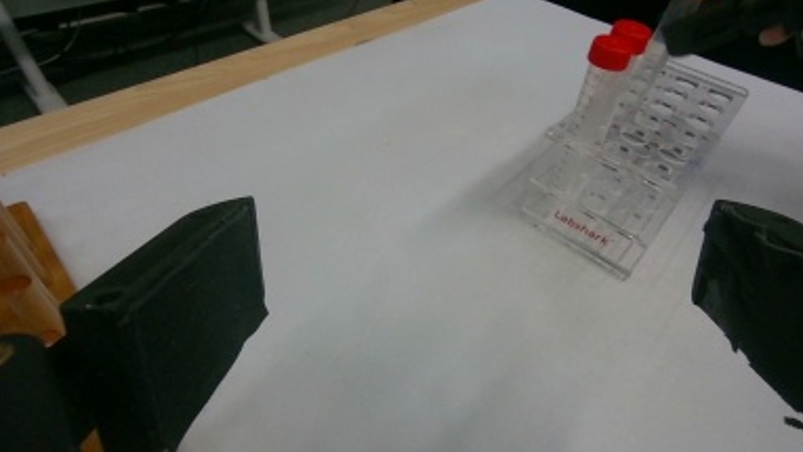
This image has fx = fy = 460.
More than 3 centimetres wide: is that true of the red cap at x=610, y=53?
no
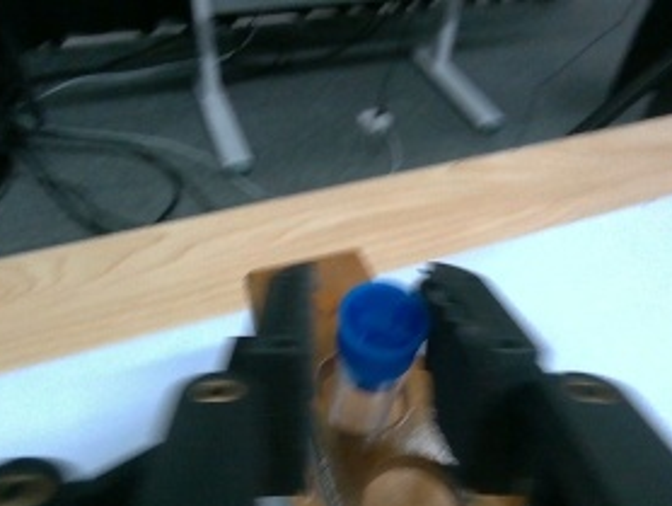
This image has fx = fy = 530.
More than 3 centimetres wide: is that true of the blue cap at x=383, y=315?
no
